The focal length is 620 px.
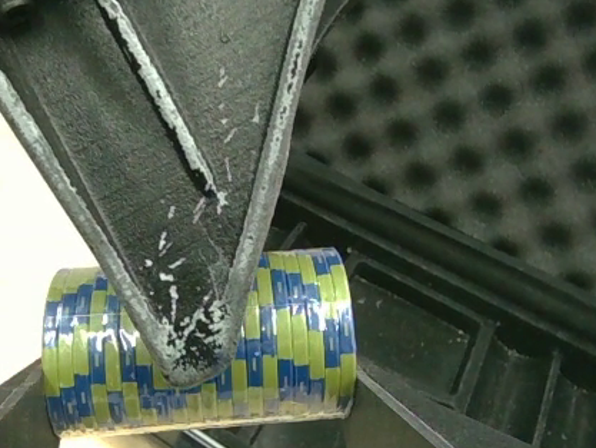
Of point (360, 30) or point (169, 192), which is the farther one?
point (360, 30)

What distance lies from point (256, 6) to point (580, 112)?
39.5 cm

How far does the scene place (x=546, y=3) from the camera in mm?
450

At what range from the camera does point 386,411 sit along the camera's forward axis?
0.360 ft

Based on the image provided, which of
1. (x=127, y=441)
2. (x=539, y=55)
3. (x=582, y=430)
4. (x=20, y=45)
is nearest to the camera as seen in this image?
(x=20, y=45)

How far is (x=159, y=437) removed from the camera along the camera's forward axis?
34.5 cm

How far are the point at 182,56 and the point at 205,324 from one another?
48mm

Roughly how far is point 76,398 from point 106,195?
4.5 cm

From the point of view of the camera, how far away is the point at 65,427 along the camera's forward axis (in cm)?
12.5

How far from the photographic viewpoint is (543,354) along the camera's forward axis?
44.6 centimetres

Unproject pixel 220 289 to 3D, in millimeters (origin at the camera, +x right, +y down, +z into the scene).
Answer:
(-14, 12, 111)

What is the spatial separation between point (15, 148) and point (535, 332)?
42.8cm

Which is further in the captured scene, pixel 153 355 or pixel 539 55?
pixel 539 55

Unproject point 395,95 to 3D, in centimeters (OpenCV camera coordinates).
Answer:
(7.0, -9.6, 47.3)

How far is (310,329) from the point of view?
13.0 cm

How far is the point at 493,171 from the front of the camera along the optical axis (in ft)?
1.516

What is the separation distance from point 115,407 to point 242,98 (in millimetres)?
68

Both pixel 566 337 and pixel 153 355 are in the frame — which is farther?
pixel 566 337

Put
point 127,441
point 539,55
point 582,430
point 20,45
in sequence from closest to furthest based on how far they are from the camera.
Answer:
point 20,45, point 127,441, point 582,430, point 539,55

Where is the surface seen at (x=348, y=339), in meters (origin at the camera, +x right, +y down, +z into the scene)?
(0.010, 0.024, 0.132)

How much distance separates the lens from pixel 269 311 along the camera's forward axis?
0.424ft

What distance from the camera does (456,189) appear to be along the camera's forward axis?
46.7 cm
